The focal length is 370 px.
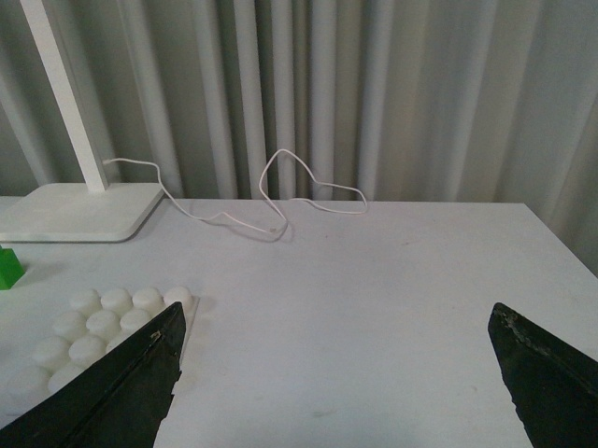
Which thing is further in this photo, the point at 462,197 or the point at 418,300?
the point at 462,197

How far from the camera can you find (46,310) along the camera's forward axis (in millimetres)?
385

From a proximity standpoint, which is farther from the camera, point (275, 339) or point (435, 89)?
point (435, 89)

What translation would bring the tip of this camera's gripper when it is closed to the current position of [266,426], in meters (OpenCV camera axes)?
(-0.032, 0.127, 0.179)

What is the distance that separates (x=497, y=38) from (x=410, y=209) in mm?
260

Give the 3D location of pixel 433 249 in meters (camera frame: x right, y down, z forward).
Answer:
(0.170, 0.027, 0.473)

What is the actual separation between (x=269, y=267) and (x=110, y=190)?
319mm

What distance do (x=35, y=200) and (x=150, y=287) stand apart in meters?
0.327

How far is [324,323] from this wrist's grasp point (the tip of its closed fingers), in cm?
27.7

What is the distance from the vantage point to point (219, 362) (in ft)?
1.077

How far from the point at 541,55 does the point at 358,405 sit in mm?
539

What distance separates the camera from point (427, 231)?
20.12 inches

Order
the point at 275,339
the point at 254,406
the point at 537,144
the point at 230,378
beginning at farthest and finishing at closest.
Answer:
the point at 537,144 > the point at 275,339 > the point at 230,378 > the point at 254,406

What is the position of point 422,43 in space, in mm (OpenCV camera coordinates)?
(171, -256, 511)

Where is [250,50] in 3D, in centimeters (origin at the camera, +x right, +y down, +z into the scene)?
(-6.6, -24.1, 50.2)

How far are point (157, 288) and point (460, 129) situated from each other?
1.568 ft

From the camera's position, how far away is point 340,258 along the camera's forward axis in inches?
18.07

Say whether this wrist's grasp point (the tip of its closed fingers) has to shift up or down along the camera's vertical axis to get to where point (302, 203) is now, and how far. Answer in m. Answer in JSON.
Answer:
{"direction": "up", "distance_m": 0.062}

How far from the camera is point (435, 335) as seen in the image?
1.158 feet

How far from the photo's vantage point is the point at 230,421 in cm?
28.2

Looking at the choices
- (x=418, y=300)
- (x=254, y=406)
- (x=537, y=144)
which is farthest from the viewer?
(x=537, y=144)

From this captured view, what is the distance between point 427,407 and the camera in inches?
11.42

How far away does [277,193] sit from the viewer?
611mm

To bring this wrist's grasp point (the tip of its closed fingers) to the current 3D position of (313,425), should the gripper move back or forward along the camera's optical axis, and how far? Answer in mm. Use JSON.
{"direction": "forward", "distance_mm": 179}

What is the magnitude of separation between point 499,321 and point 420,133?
0.536 m

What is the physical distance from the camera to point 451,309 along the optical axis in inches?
15.03

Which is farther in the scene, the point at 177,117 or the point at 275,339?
the point at 177,117
